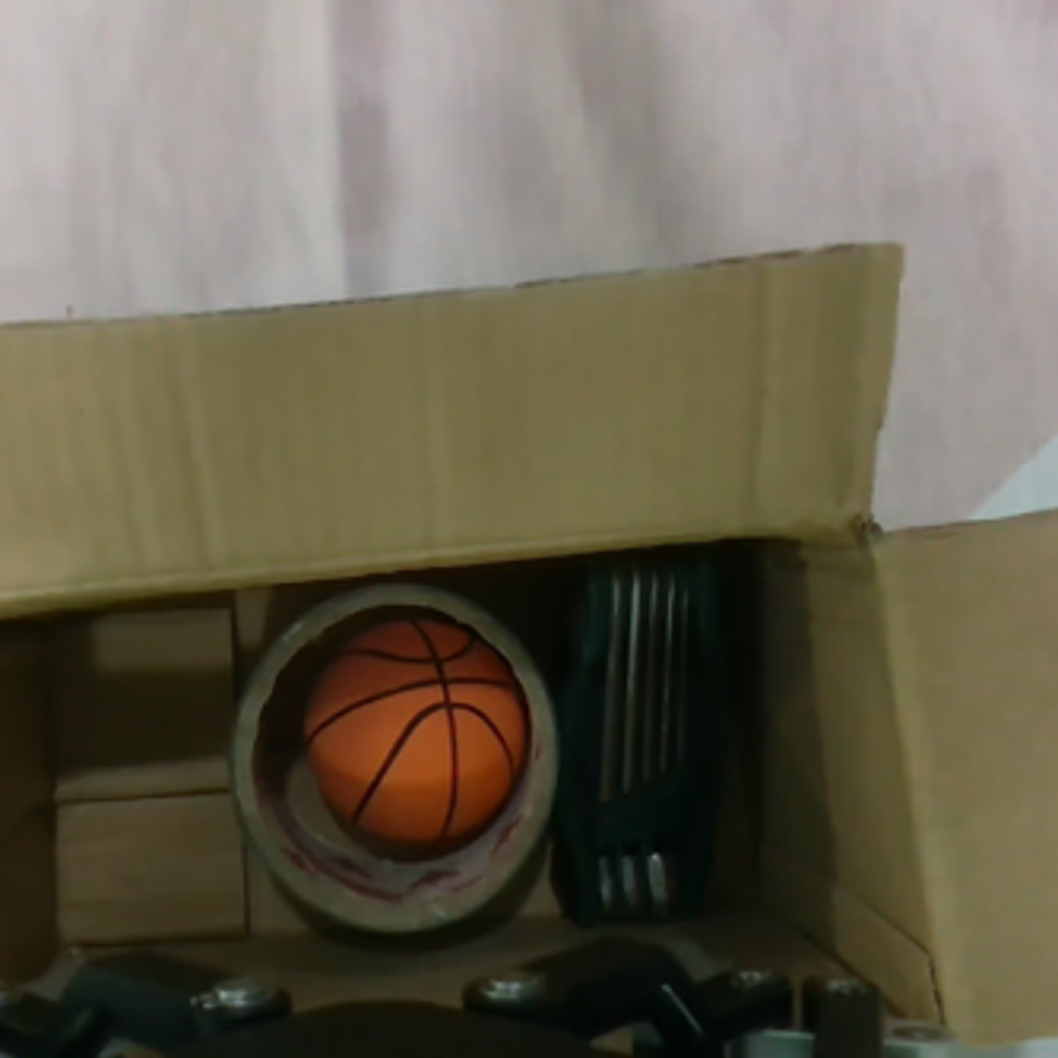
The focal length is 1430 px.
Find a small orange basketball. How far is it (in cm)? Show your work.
Position in the image: (416, 726)
Endpoints: (337, 814), (498, 652)
Apparent span = √((498 − 337)² + (814 − 652)²) = 228 px
Real span ≈ 5.9 cm
Depth = focal length × real span / apparent span = 1430 × 5.9 / 228 = 37.0 cm
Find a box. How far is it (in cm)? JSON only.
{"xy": [327, 426], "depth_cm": 26.4}
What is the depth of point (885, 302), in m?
0.263
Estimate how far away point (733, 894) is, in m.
0.408
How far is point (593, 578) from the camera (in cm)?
36.3
